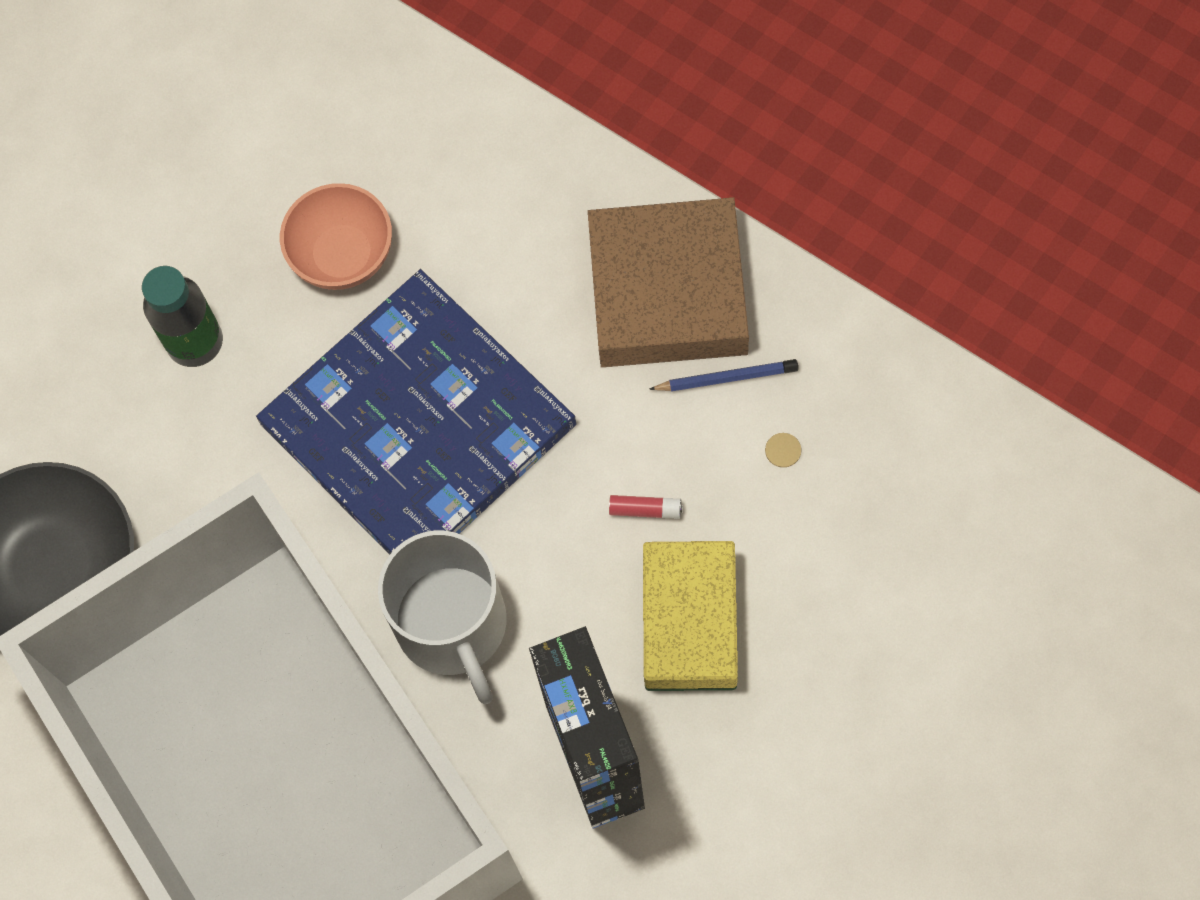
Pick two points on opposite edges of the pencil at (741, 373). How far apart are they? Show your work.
Physical size ≈ 10.7 cm
Edge pixels: (649, 388), (797, 364)
Apparent size = √((797 - 649)² + (388 - 364)²) = 150 px
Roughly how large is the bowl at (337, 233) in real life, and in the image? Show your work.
Physical size ≈ 8.0 cm
Edge pixels: (297, 274), (374, 197)
Apparent size = √((374 - 297)² + (274 - 197)²) = 109 px
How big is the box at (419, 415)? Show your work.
Physical size ≈ 16.1 cm
Edge pixels: (333, 497), (498, 343)
Apparent size = √((498 - 333)² + (497 - 343)²) = 226 px
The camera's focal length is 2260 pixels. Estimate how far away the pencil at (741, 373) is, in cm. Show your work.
Distance = focal length × physical size / apparent size = 2260 × 10.7 / 150 = 161.2 cm
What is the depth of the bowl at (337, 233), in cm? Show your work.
Distance = focal length × physical size / apparent size = 2260 × 8.0 / 109 = 165.9 cm
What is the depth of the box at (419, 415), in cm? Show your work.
Distance = focal length × physical size / apparent size = 2260 × 16.1 / 226 = 161.0 cm
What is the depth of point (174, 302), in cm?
154.7
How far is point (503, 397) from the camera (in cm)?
159.7
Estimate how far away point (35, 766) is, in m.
1.54
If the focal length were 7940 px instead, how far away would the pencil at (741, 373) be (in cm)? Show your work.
Distance = focal length × physical size / apparent size = 7940 × 10.7 / 150 = 566.4 cm
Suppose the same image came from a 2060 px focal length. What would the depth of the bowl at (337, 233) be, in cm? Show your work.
Distance = focal length × physical size / apparent size = 2060 × 8.0 / 109 = 151.2 cm
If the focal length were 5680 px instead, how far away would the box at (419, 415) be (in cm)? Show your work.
Distance = focal length × physical size / apparent size = 5680 × 16.1 / 226 = 404.6 cm
